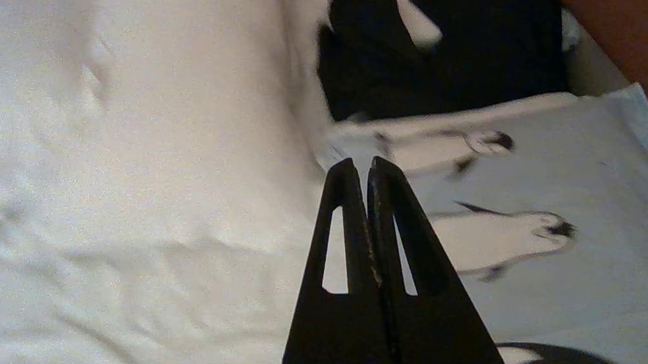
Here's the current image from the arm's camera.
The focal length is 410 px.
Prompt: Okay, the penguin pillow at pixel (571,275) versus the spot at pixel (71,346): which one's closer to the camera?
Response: the penguin pillow at pixel (571,275)

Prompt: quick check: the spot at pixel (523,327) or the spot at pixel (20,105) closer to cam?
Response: the spot at pixel (523,327)

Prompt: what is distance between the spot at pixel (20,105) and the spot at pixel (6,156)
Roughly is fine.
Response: 92 mm

